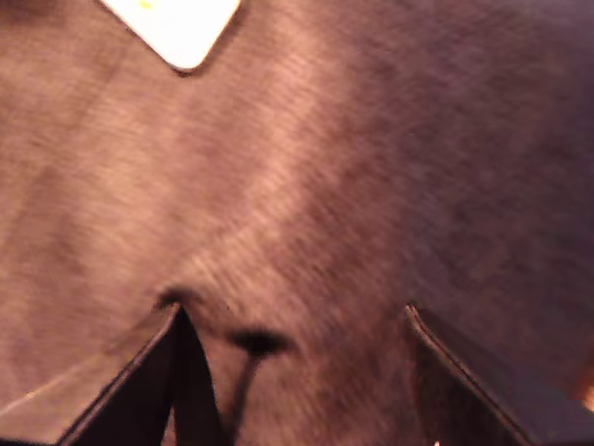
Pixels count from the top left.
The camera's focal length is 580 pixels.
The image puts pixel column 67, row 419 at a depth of 82 mm.
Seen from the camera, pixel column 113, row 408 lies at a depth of 92 mm.
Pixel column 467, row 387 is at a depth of 97 mm.
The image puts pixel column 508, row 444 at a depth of 86 mm.
